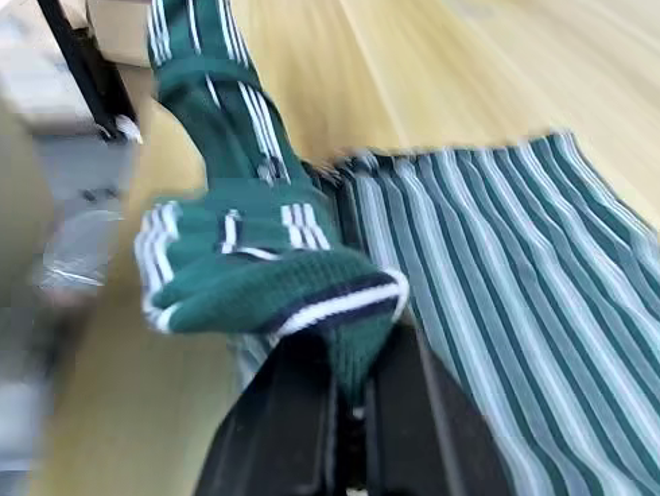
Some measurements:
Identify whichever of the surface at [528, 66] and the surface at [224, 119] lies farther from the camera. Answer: The surface at [528, 66]
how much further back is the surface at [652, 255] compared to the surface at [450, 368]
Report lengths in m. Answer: Approximately 0.04 metres
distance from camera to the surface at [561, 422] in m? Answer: Approximately 0.18 metres
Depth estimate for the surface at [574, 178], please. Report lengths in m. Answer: Approximately 0.29 metres
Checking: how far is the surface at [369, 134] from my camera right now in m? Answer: Approximately 0.35 metres
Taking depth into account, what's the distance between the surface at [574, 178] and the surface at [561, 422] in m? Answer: Approximately 0.19 metres
